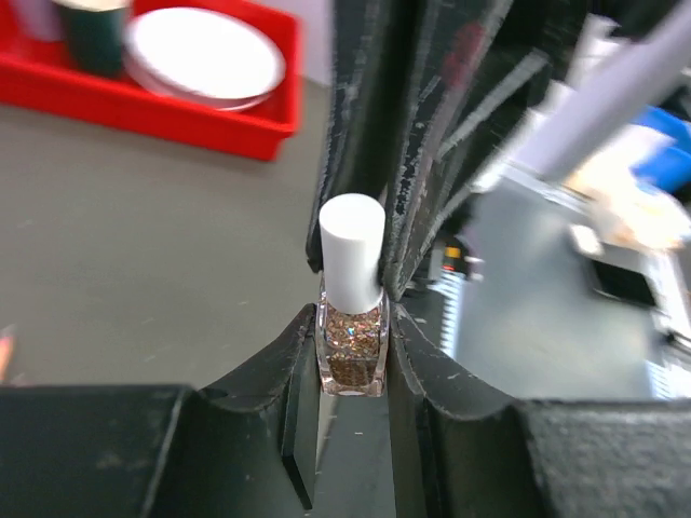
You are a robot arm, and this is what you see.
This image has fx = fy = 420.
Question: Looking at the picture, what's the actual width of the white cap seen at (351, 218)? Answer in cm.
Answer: A gripper closing on the white cap seen at (351, 218) needs an opening of about 1.4 centimetres.

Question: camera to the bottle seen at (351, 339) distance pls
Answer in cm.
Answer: The distance between the lens and the bottle seen at (351, 339) is 11.8 centimetres.

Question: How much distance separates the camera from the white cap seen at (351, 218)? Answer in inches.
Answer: Along the camera's viewing axis, the white cap seen at (351, 218) is 3.9 inches out.

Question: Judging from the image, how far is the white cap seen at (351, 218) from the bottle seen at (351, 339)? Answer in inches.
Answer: From the white cap seen at (351, 218) to the bottle seen at (351, 339) it is 1.5 inches.

